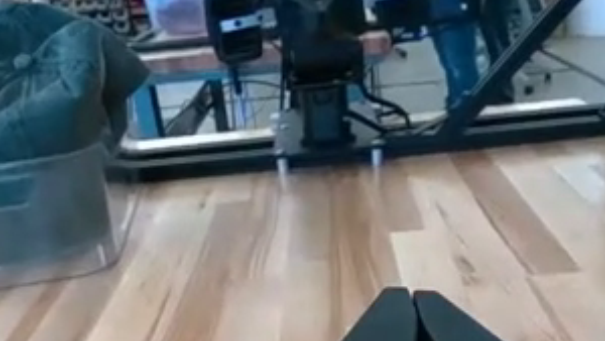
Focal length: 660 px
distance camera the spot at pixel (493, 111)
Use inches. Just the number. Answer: 32.0
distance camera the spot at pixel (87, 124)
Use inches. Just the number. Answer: 23.4
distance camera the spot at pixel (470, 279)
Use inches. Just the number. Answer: 18.6
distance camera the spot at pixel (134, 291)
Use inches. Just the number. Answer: 20.8
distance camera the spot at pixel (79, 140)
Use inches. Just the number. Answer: 23.0
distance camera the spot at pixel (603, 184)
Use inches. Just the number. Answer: 24.1
